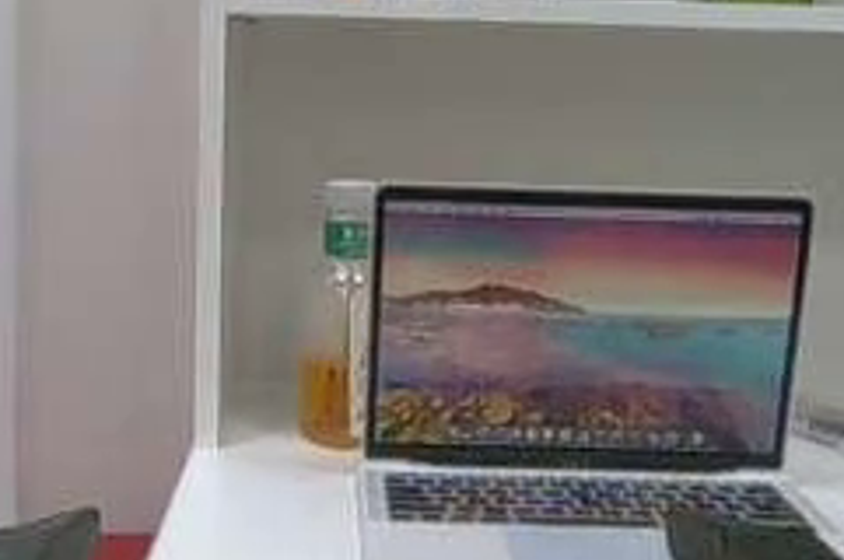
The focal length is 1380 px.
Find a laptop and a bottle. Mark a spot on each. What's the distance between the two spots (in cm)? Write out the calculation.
Laptop: pixel (579, 355), depth ≈ 95.4 cm
Bottle: pixel (330, 355), depth ≈ 103.1 cm
Difference in the image plane ≈ 17.1 cm
Depth difference = 103.1 − 95.4 = 7.7 cm
Total distance = √(difference in the image plane² + depth difference²) = √(17.1² + 7.7²) = 18.8 cm
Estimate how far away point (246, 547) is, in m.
0.837
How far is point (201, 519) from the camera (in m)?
0.883
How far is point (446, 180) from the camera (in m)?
1.118
